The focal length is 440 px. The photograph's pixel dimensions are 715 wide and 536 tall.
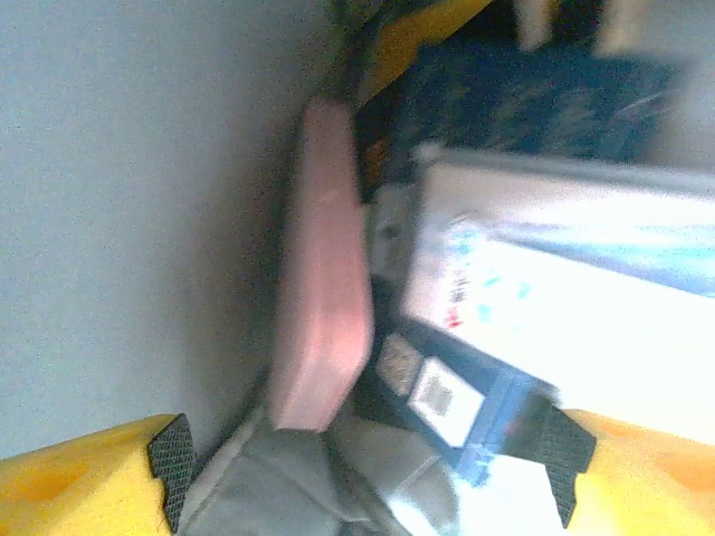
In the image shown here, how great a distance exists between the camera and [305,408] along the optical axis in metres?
0.197

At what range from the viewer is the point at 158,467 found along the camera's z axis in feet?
0.262

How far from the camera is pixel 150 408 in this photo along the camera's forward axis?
0.665ft

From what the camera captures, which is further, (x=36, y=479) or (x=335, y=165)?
(x=335, y=165)

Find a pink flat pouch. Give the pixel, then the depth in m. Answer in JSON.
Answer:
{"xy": [325, 290], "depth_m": 0.185}

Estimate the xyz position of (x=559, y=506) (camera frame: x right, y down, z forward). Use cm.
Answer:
(4.0, 4.6, 8.7)

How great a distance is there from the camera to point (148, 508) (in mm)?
76

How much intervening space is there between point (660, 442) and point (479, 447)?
138 mm

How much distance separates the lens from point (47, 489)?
0.234 feet

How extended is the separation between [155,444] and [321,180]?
0.176m

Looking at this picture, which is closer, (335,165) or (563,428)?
(563,428)

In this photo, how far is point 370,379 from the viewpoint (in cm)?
26.0

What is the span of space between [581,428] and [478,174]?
0.128m

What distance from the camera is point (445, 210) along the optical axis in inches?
7.79

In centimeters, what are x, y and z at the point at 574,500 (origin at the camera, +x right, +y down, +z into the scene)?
(4.0, 4.2, 8.0)

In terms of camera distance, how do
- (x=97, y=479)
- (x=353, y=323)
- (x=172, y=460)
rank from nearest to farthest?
(x=97, y=479) → (x=172, y=460) → (x=353, y=323)

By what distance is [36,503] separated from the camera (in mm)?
61

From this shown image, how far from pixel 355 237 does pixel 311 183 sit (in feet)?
0.141
